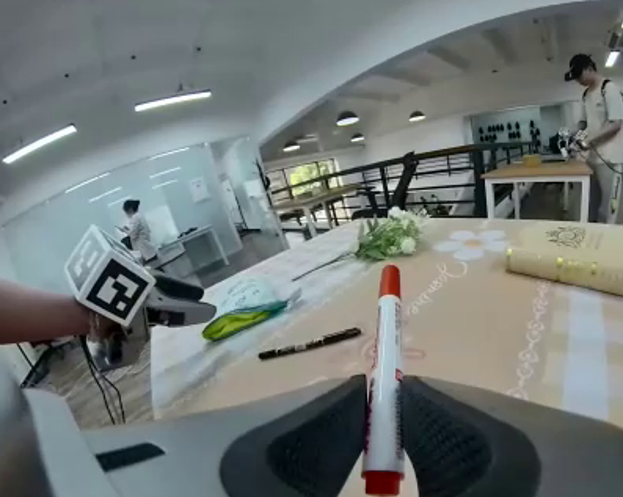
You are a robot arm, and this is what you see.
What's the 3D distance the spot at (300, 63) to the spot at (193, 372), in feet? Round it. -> Approximately 14 feet.
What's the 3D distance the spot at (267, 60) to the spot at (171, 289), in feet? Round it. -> Approximately 17 feet.
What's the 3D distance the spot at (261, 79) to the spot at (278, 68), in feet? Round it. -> Approximately 2 feet.
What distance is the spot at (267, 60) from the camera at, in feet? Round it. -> Approximately 13 feet.
